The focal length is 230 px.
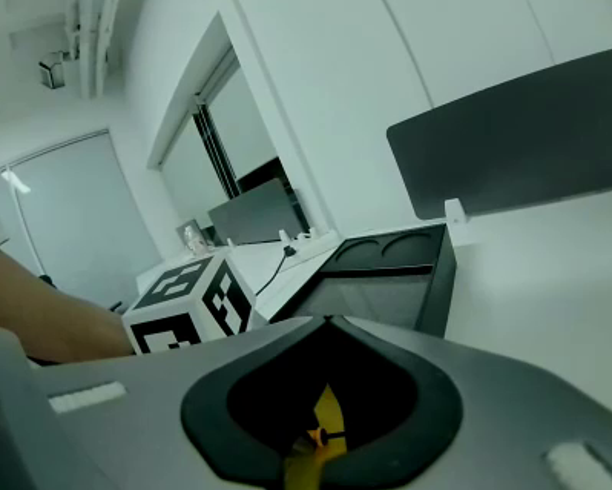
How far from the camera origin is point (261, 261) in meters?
0.85

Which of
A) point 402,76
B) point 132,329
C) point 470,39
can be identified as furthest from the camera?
point 402,76

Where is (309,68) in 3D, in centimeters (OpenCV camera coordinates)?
(0.0, -54.1, 58.8)

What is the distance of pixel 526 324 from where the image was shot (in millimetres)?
192

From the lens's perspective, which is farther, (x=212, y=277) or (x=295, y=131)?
(x=295, y=131)

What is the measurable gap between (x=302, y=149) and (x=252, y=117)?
1.781ft

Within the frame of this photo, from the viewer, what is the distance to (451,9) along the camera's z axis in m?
0.29

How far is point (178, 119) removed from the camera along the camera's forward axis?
4.888 feet

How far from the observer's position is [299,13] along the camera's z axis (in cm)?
49.8

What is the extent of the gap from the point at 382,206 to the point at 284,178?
2.059 ft

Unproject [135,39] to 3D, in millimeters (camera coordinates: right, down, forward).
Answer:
(-1546, -1677, 1284)

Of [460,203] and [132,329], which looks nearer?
[132,329]

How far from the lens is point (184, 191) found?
205.3cm

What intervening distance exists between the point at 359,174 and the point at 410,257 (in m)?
0.44

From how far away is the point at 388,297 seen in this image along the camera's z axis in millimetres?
278

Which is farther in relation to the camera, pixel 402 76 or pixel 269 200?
pixel 269 200

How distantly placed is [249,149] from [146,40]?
1315mm

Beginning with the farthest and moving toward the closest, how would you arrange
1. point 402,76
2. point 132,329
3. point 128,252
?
1. point 128,252
2. point 402,76
3. point 132,329

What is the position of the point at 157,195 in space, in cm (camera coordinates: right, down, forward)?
(-166.0, -49.1, 232.2)

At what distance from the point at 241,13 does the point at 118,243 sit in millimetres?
2449

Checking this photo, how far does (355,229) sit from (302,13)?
74.2cm

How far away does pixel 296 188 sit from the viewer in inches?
33.37

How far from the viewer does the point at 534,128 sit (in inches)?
10.33
